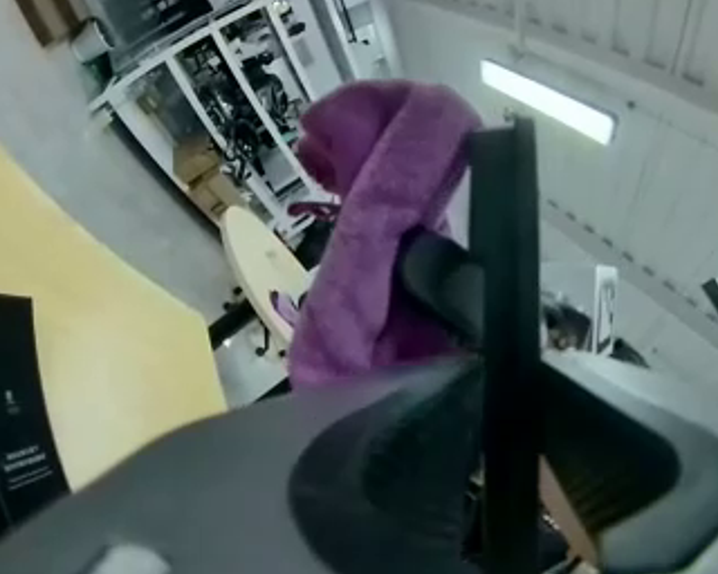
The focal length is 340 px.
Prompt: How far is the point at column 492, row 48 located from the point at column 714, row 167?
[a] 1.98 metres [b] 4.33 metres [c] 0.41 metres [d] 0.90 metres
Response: [a]

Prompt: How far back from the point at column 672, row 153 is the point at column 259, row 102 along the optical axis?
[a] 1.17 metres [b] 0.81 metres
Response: [a]

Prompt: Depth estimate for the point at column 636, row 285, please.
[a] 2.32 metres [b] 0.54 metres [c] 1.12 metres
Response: [a]

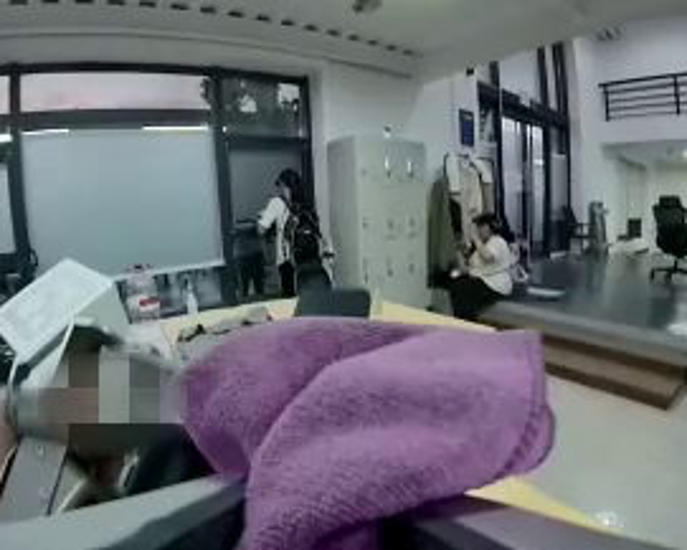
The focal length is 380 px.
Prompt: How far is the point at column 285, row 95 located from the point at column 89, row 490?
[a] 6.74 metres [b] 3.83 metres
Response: [b]

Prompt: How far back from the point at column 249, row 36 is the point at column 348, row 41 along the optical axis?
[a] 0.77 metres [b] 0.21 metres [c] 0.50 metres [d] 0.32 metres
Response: [c]

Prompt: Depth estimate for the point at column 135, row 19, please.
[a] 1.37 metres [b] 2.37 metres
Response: [b]

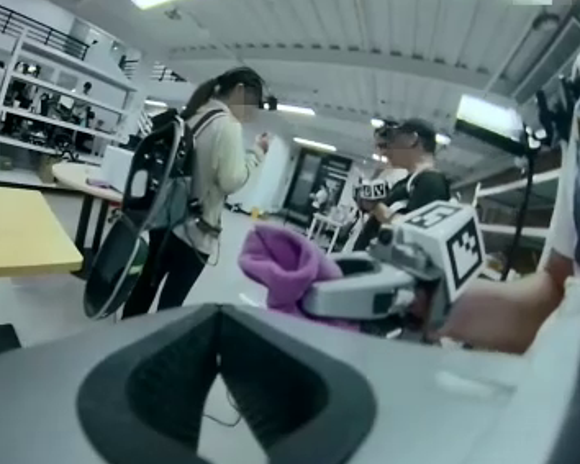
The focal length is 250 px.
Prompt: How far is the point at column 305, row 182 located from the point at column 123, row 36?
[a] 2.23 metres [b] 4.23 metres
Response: [b]

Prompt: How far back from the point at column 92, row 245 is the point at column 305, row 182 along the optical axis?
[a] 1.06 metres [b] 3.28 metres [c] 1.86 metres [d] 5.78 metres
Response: [b]

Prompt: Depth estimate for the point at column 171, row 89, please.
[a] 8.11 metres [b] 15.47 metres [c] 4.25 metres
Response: [c]

